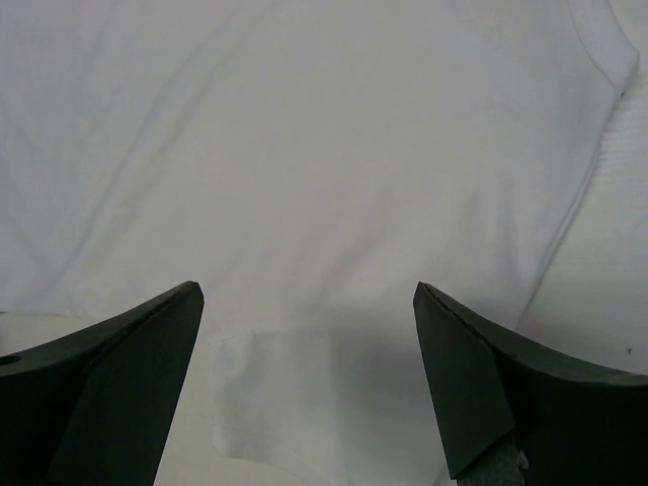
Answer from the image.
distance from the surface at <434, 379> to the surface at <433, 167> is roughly 11.9cm
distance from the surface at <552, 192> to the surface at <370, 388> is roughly 14.1cm
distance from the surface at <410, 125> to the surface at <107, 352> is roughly 18.0cm
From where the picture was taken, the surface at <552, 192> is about 18.5cm away.
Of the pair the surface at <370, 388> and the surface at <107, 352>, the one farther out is the surface at <370, 388>.
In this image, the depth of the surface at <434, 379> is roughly 12.6cm.
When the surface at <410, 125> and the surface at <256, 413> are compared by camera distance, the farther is the surface at <256, 413>.
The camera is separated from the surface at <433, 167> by 20.7cm.
